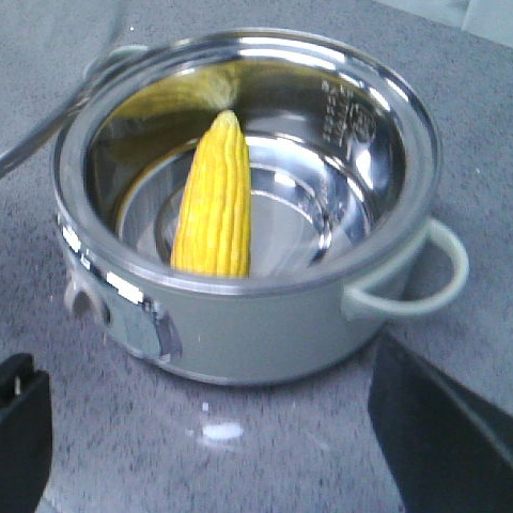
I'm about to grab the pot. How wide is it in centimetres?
Maybe 22.1 cm.
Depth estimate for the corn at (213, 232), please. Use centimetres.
Close to 33.9 cm.
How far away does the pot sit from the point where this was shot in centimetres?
39.4 cm or so.
